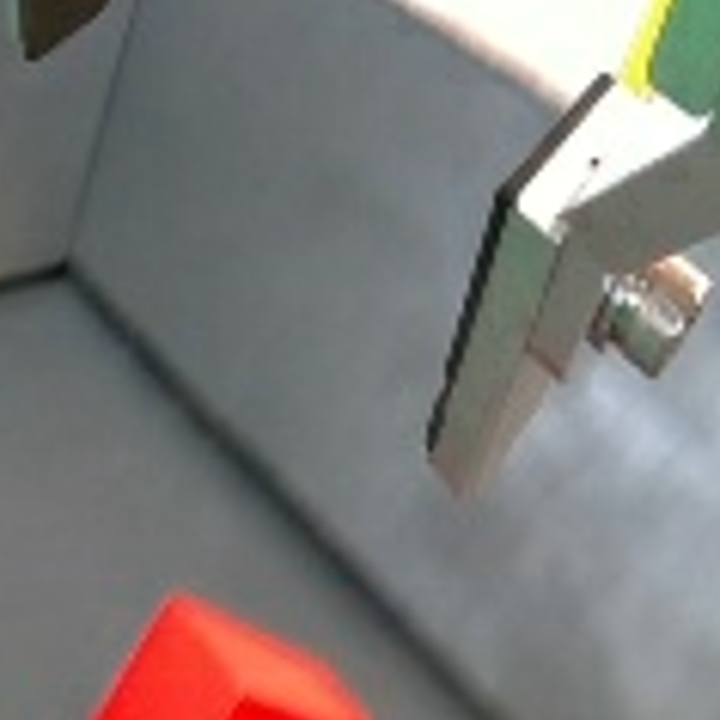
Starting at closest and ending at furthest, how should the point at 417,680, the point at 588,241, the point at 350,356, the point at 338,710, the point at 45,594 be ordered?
the point at 588,241 < the point at 338,710 < the point at 45,594 < the point at 417,680 < the point at 350,356

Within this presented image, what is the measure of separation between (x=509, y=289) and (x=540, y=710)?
309 millimetres

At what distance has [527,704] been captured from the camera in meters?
0.396

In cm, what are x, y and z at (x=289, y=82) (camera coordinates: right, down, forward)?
(-3.9, -11.3, 52.3)

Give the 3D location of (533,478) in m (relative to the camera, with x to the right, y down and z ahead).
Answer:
(0.072, 0.039, 0.429)

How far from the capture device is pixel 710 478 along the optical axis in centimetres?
42.0

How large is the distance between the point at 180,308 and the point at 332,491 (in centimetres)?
11.2

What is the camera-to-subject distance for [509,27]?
1.944ft

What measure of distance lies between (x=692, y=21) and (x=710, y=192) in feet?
0.040

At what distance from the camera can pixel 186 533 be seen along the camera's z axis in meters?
0.412

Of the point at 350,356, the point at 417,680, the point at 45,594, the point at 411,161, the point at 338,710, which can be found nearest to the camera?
the point at 338,710

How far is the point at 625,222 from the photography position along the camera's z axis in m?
0.103

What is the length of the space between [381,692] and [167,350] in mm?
170

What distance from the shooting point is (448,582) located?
41.8cm

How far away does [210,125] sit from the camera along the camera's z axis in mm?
522

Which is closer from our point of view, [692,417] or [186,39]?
[692,417]

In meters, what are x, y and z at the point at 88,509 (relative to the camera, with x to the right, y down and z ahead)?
(-0.116, 0.048, 0.396)

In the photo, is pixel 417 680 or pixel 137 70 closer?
pixel 417 680

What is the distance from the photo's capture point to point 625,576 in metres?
0.410

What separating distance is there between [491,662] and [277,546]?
0.098 m

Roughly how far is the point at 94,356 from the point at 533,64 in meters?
0.290

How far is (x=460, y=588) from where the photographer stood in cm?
41.6

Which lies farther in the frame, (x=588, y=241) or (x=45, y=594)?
(x=45, y=594)
